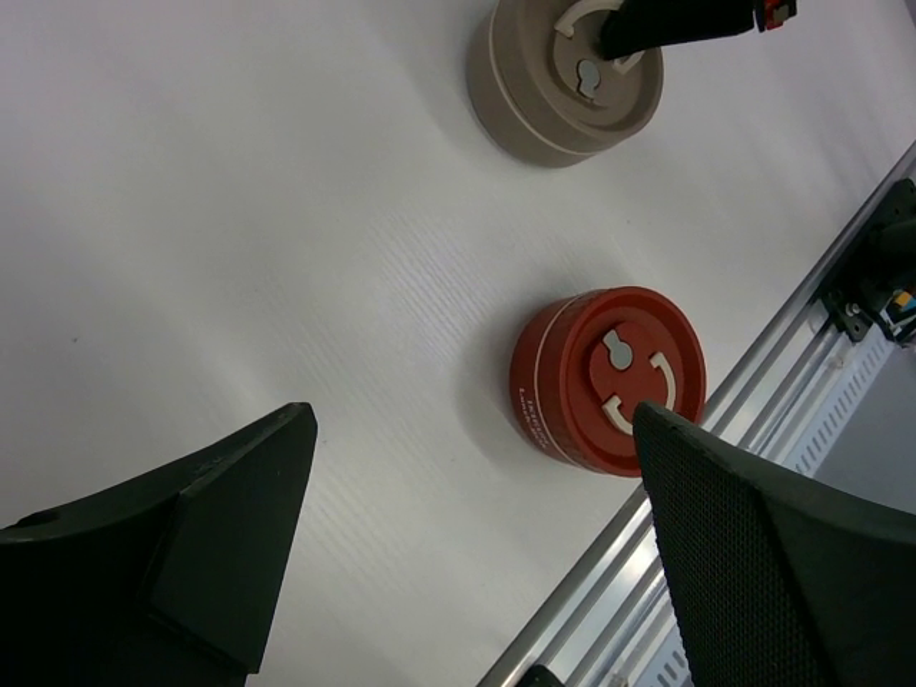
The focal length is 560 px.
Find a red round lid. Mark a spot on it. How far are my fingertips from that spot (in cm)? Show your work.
Where the fingertips would meet: pixel (468, 416), depth: about 14.9 cm
Red round lid: pixel (631, 351), depth: about 33.4 cm
Forward = object depth - fingertip depth = 33.4 - 14.9 = 18.5 cm
Right of the fingertips: about 9.9 cm
Down from the fingertips: about -1.5 cm
Straight-line distance = sqrt(forward^2 + right^2 + down^2) = sqrt(18.5^2 + 9.9^2 + (-1.5)^2) = 21.0 cm
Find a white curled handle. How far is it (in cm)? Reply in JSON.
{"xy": [621, 65], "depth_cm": 33.7}
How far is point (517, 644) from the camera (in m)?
0.361
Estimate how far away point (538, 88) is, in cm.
31.6
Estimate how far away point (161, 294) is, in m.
0.280
